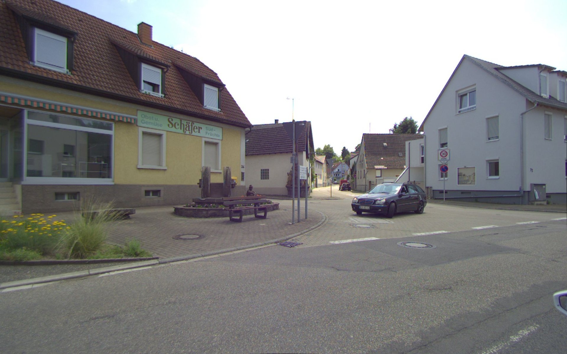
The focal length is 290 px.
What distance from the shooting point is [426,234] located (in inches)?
314

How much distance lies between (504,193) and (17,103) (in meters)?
26.9

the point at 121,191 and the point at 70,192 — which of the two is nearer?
the point at 70,192

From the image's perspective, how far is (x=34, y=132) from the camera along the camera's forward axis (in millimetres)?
13671

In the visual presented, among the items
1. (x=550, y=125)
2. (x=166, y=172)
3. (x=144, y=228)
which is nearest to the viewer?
(x=144, y=228)

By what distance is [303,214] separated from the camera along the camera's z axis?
10917 millimetres

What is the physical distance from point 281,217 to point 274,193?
54.0 ft

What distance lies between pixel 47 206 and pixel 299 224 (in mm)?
9383

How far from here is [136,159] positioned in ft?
43.7

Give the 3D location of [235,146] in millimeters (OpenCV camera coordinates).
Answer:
(-3116, -1969, 18125)

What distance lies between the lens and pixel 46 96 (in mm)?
10752

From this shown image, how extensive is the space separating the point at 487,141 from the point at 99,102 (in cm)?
2444

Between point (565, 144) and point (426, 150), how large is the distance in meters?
9.45

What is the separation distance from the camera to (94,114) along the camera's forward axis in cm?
1185

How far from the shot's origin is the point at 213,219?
9469 millimetres

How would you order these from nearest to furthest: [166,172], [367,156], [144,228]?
[144,228], [166,172], [367,156]

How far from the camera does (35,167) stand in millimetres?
10792

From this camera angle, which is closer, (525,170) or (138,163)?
(138,163)

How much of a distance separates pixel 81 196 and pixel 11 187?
7.24ft

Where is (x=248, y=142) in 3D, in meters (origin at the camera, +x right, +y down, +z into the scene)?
(-3.85, -3.70, 30.18)

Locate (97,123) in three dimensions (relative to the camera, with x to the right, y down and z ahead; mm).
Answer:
(-9032, -2586, 13995)

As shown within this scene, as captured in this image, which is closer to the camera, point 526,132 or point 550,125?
point 526,132

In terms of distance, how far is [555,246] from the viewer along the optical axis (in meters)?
6.59
